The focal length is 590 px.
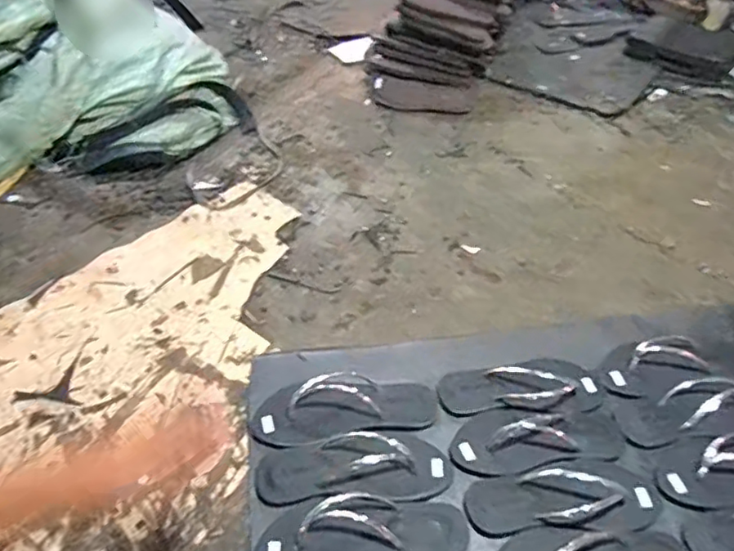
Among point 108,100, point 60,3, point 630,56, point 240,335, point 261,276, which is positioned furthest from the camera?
point 630,56

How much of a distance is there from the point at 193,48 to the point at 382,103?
20.04 inches

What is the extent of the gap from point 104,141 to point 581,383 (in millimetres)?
1052

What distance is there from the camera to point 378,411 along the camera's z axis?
81.3 cm

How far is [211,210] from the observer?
1142 mm

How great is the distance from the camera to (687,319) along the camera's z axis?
3.201ft

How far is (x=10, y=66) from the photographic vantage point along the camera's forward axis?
1.226 meters

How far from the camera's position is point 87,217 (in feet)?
3.663

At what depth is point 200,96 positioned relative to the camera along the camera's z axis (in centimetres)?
137.0

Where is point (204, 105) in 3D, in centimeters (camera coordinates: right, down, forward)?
(-37.6, -39.3, 137.0)

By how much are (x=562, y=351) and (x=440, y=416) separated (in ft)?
0.781

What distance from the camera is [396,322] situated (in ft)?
3.149

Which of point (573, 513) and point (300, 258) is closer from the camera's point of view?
point (573, 513)

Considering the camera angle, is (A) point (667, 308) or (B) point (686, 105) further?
(B) point (686, 105)

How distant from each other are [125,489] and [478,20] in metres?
1.293

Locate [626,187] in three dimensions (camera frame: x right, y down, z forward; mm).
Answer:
(545, -185, 1241)

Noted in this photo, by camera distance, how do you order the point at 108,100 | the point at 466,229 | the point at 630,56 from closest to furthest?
the point at 466,229 → the point at 108,100 → the point at 630,56

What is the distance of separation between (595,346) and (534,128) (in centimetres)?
64.8

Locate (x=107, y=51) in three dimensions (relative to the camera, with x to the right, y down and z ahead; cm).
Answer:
(-58.3, -50.2, 132.6)

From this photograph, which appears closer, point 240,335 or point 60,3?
point 240,335

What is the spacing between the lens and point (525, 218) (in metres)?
1.166

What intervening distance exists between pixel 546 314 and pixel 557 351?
8.3 cm

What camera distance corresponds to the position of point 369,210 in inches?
46.04
